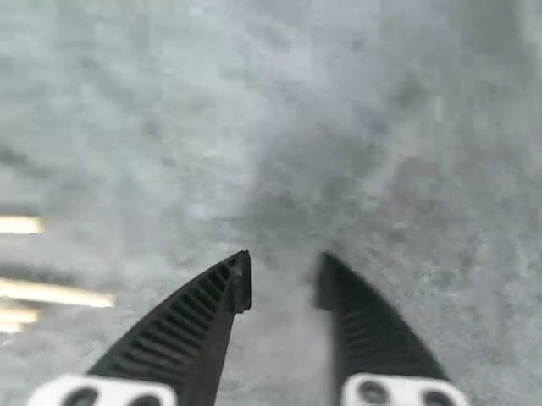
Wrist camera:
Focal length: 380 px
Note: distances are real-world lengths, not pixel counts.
point (504, 46)–point (490, 142) distance: 0.028 metres
depth to point (277, 100): 0.119 metres
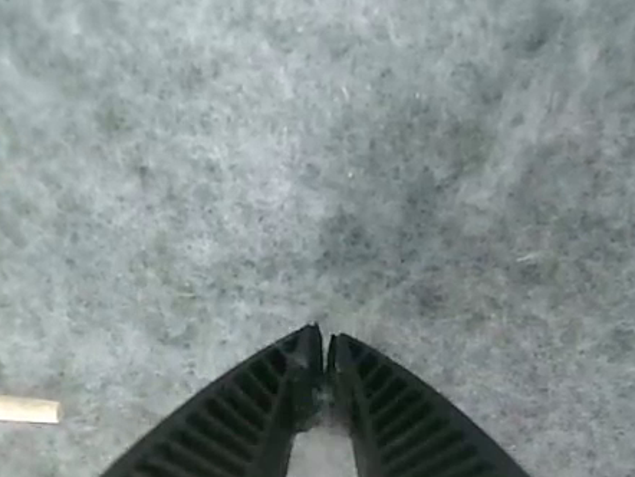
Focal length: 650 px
point (170, 118)–point (257, 81) distance: 0.018 metres
depth to point (257, 81): 0.123 metres
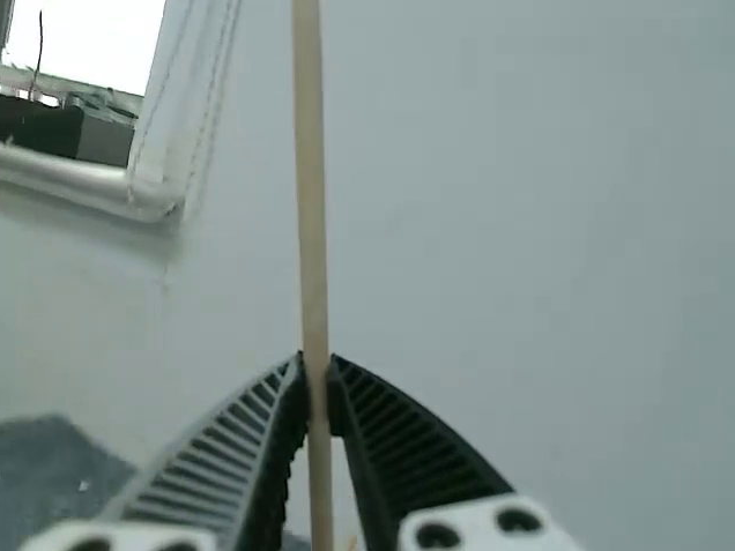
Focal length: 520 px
point (469, 19)–point (372, 226) distance: 0.174 metres
depth to point (134, 391): 0.484 metres
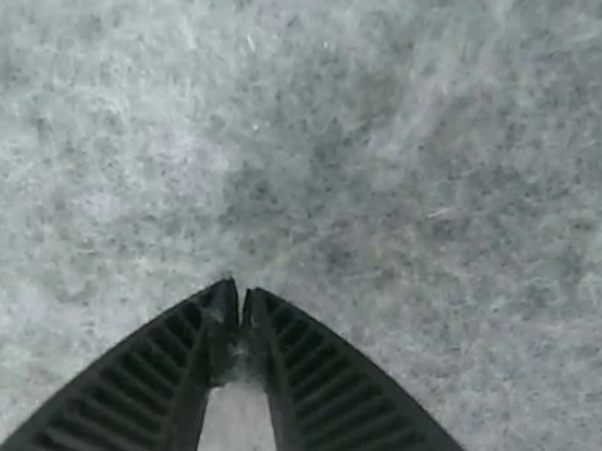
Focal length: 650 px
point (138, 321)–point (70, 39) distance: 0.056 metres
depth to point (601, 255): 0.129 metres
